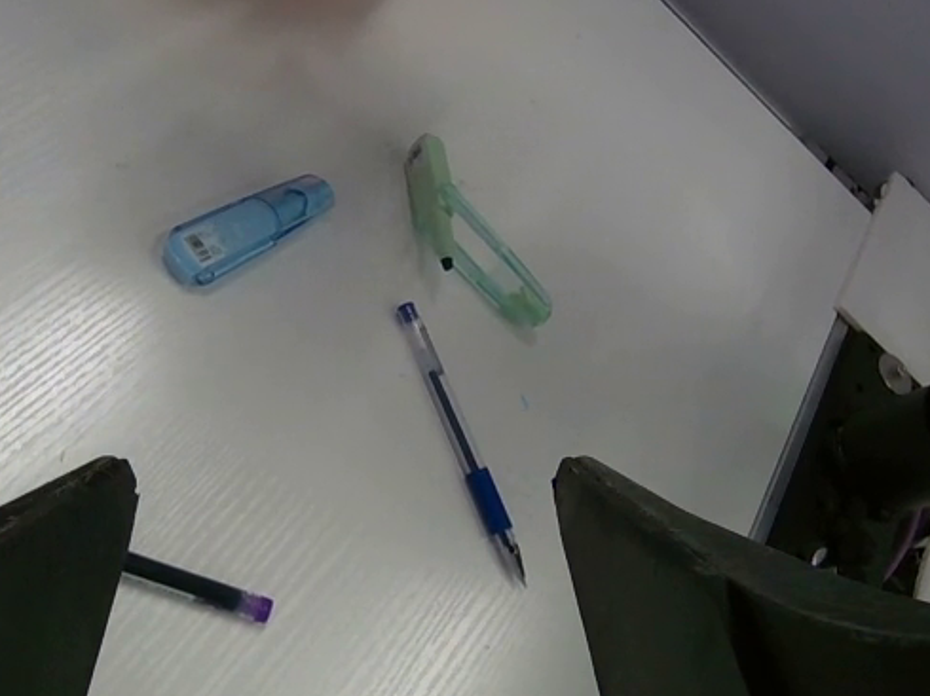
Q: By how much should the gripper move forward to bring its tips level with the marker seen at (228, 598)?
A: 30 mm.
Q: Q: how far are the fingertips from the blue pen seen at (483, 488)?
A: 189 mm.
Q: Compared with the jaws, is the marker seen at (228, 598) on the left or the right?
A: Left.
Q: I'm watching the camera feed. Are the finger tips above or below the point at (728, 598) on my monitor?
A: Above.
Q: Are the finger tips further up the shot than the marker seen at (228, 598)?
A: Yes.
